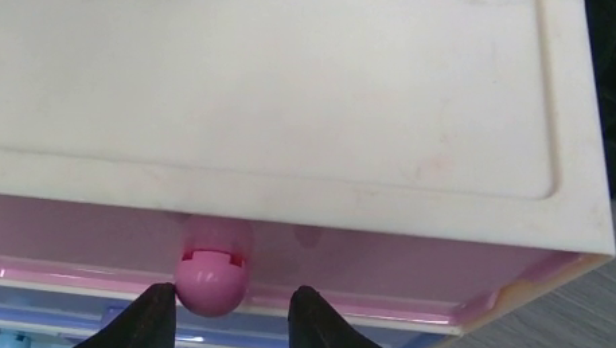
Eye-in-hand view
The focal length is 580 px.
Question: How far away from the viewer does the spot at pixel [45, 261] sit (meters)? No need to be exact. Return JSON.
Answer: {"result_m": 0.16}

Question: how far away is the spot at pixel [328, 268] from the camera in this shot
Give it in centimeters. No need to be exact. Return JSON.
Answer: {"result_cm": 14}

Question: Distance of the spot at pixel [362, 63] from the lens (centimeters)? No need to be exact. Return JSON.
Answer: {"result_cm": 14}

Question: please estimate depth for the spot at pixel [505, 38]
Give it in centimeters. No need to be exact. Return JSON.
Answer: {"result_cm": 14}

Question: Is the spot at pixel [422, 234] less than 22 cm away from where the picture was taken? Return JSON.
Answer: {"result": true}

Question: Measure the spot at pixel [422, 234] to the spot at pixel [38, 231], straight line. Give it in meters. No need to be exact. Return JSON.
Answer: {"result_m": 0.09}

